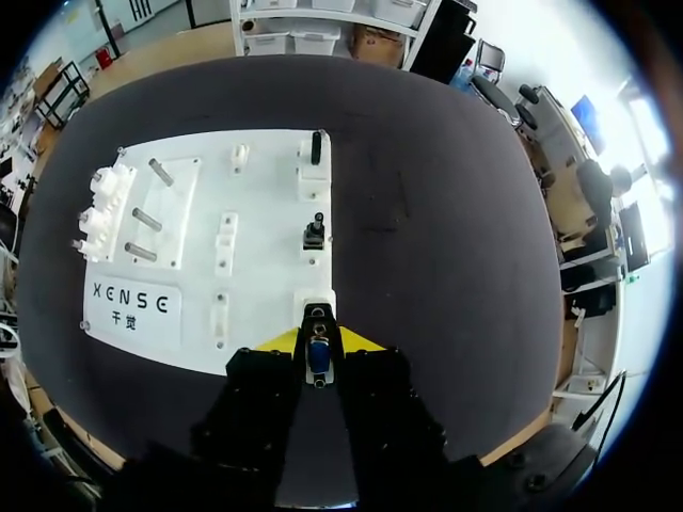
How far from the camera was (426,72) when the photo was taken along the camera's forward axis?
1081 mm

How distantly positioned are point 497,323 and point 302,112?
365 millimetres

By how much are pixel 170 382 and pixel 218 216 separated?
0.570 feet

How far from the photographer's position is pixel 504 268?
23.6 centimetres

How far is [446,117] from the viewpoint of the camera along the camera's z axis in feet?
0.96

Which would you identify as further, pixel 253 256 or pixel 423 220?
pixel 423 220

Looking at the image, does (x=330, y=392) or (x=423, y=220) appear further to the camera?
(x=423, y=220)

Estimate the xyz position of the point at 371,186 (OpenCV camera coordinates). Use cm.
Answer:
(4.5, -6.8, 23.2)

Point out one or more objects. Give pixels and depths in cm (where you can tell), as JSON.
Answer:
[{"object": "white socket block", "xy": [303, 298]}, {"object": "small plug", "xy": [316, 357], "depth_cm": 9.9}]

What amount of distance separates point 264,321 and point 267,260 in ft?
0.17

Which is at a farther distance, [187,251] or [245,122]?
[245,122]

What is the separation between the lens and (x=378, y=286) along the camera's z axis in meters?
0.20

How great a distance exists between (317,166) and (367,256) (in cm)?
9.5

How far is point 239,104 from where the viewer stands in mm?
241

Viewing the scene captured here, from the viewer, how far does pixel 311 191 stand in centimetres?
20.5

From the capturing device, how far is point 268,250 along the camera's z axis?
0.630ft

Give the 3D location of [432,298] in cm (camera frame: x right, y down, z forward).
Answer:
(10.6, 5.0, 21.0)

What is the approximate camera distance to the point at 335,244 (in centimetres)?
20.9
